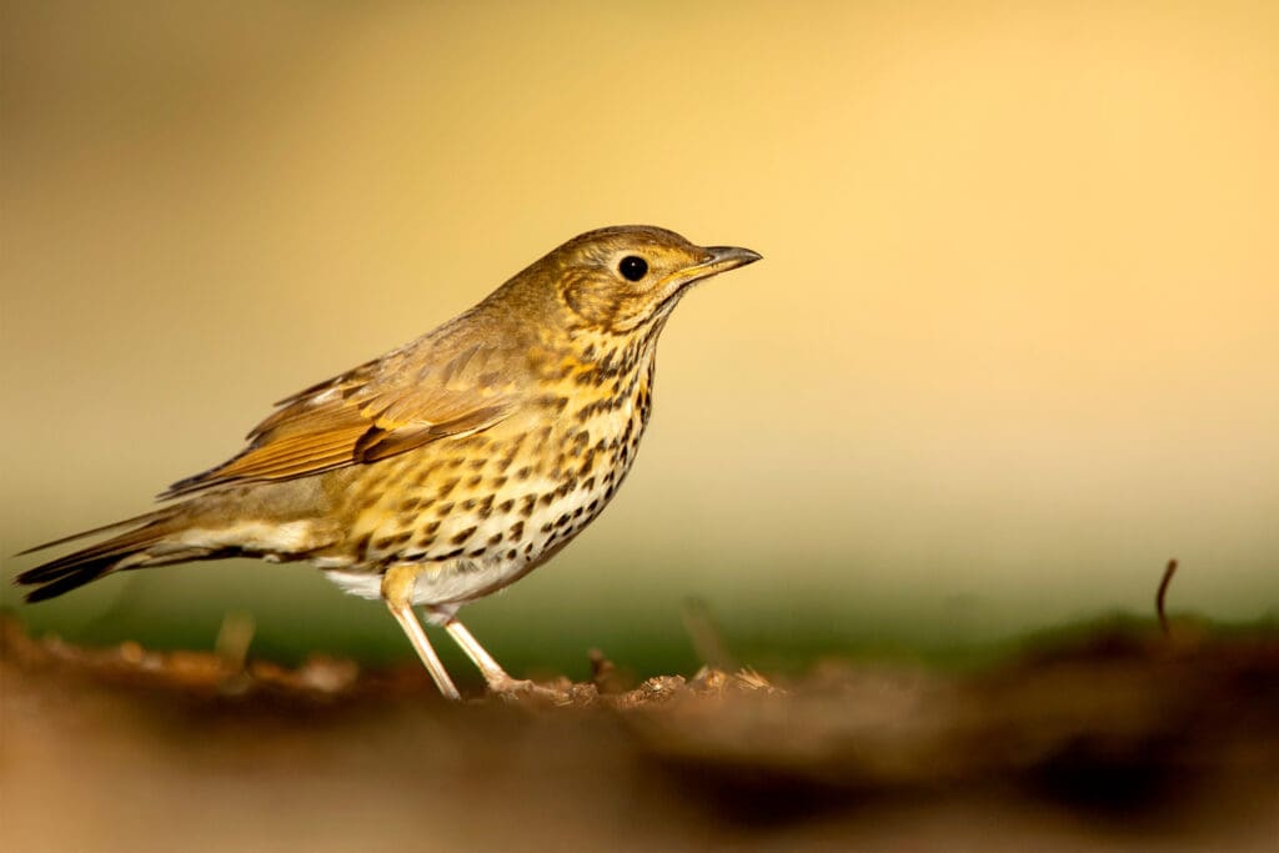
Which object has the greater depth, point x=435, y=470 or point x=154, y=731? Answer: point x=435, y=470
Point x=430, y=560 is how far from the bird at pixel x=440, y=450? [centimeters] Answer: 3.2
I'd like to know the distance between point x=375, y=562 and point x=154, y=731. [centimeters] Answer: 27.4
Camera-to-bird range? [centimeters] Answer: 66.0
